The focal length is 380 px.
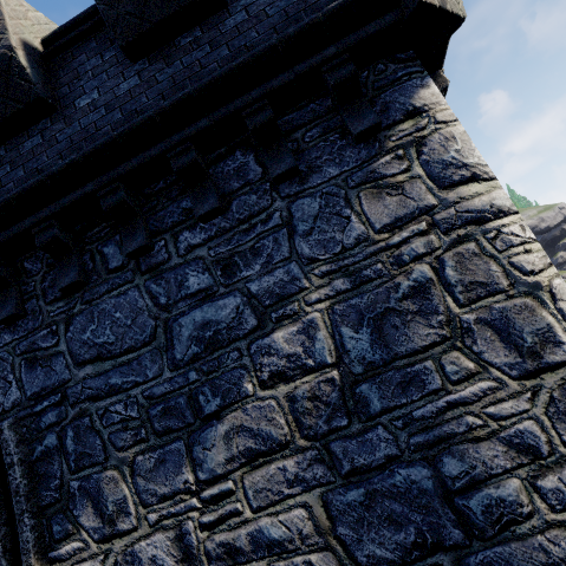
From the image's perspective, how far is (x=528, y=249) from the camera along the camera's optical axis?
3.74 metres

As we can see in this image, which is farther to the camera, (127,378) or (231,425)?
(127,378)

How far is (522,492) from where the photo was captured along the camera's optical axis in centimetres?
337

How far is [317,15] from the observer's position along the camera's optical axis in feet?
13.3

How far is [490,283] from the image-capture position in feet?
12.2

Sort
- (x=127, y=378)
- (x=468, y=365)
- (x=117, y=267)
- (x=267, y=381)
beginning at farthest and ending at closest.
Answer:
(x=117, y=267) > (x=127, y=378) > (x=267, y=381) > (x=468, y=365)

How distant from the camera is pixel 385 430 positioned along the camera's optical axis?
12.1ft

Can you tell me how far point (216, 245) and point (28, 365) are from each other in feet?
9.52

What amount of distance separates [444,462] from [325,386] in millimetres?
1265

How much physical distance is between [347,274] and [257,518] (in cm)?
264

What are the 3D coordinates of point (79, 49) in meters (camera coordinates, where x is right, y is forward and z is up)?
(-2.67, 4.87, 3.07)

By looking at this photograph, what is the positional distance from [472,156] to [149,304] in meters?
3.98

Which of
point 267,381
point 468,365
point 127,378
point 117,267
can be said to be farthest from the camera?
point 117,267

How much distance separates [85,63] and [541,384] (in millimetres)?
6307

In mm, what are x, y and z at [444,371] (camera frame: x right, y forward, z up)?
(1551, 3671, -852)

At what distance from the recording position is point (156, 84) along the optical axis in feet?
14.7

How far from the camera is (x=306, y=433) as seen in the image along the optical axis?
3.87m

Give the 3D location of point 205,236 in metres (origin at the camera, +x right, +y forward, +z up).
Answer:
(-0.94, 4.52, 0.55)

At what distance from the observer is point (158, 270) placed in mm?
4585

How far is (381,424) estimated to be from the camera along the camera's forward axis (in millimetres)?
3721

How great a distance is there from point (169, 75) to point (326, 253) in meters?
2.85

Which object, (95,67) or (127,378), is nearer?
(127,378)

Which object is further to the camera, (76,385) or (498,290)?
(76,385)
